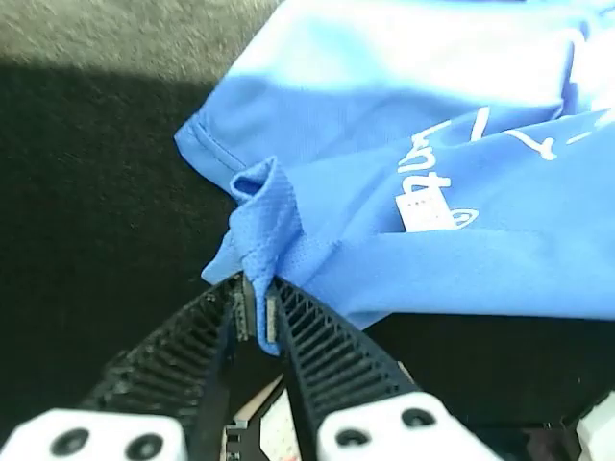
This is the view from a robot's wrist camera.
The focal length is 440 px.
(1) How far from the camera would you say point (x=214, y=169) is? Round it. Spell it out.
Solution: twenty-two centimetres
(2) At what distance from the camera does point (x=268, y=283) appear? Round it. Spell it out.
Solution: thirteen centimetres
(3) Given point (x=585, y=27) and point (x=63, y=431), return the one farther from the camera.
Solution: point (x=585, y=27)
(4) From the camera, how far is point (x=61, y=367)? Round it. Spell it out.
Solution: twenty-seven centimetres
(5) What is the true 3D distance from point (x=169, y=210) to point (x=63, y=431)? Round it. Spell it out.
Solution: seventeen centimetres
